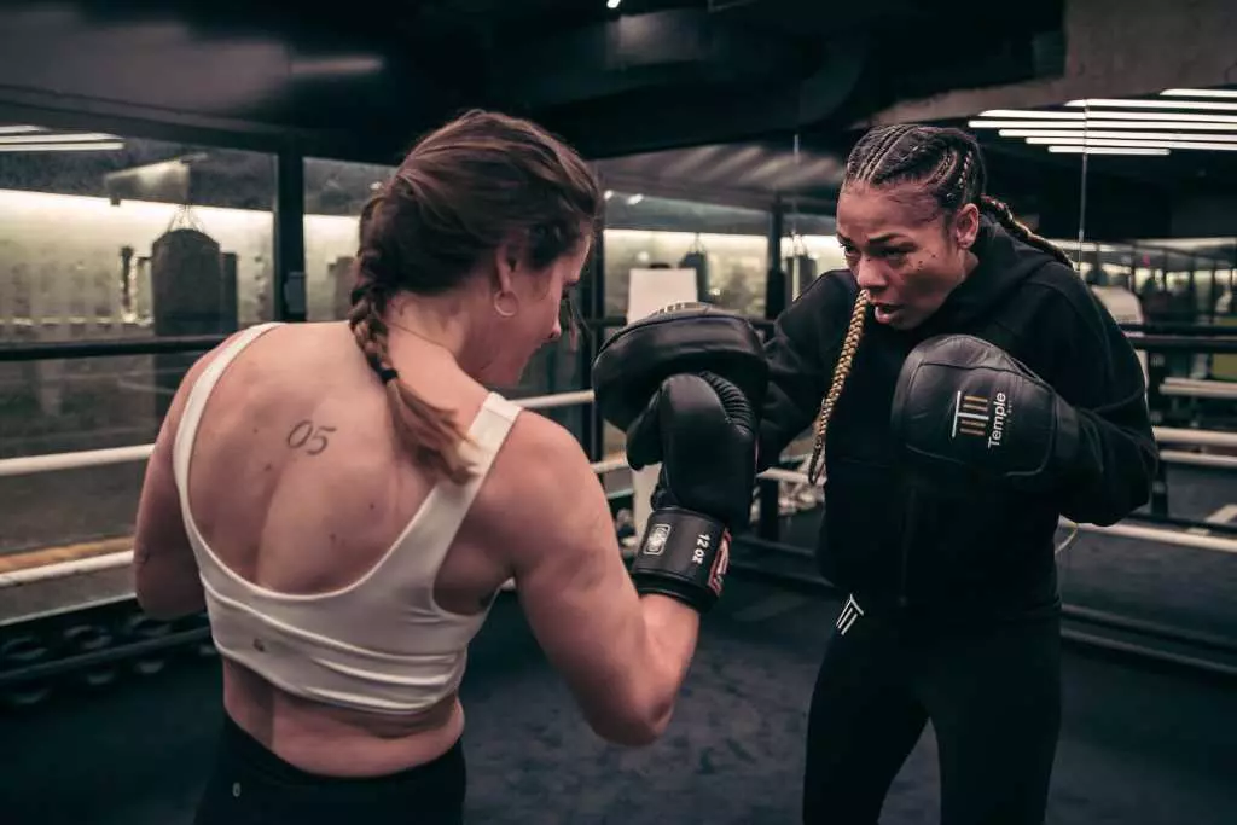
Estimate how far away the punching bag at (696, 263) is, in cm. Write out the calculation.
Opposite edges: (695, 233), (698, 301)
Actual size ≈ 34.5 cm
Size in pixels = √((698 − 695)² + (301 − 233)²) = 68 px
Focal length ≈ 1020 px
Distance from the camera = focal length × actual size / size in pixels = 1020 × 34.5 / 68 = 517.5 cm
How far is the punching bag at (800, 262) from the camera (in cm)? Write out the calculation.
Opposite edges: (794, 233), (798, 297)
Actual size ≈ 28.3 cm
Size in pixels = √((798 − 794)² + (297 − 233)²) = 64 px
Distance from the camera = focal length × actual size / size in pixels = 1020 × 28.3 / 64 = 451.0 cm
